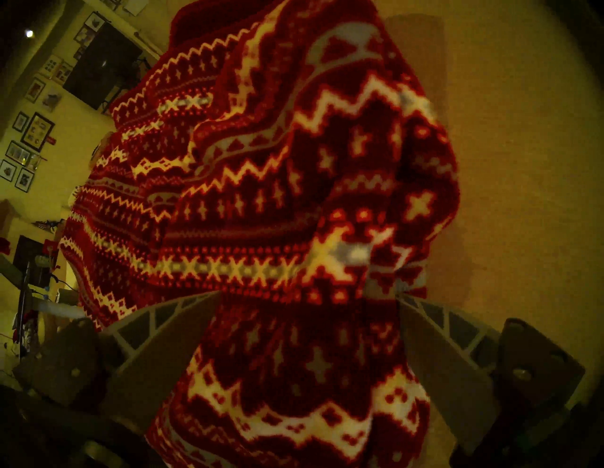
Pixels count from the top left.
1. The surface at (189,82) — depth? Use mm. A rough figure will do. Spell it out.
Two hundred forty millimetres.
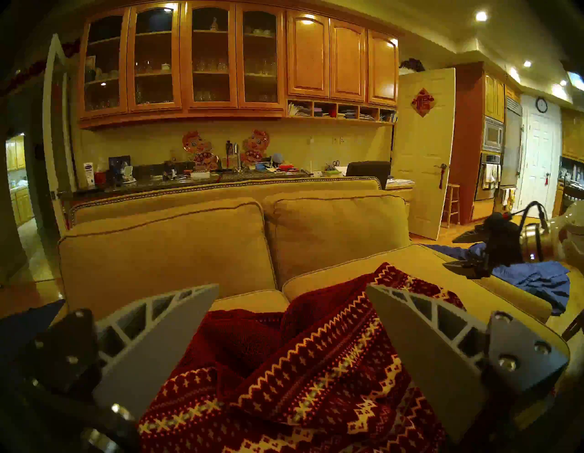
2. The surface at (271,162) — depth? Use mm. A rough figure will do. Spell it out.
Two thousand one hundred five millimetres.
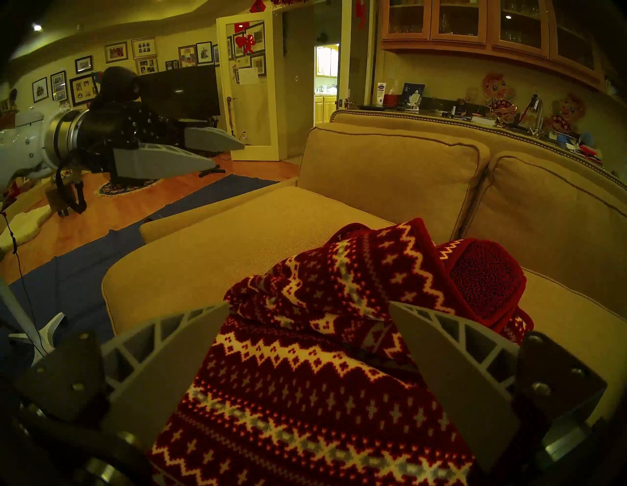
3. The surface at (230,166) — depth? Use mm. A rough figure will do. Spell it out.
Three thousand four hundred seventy-eight millimetres.
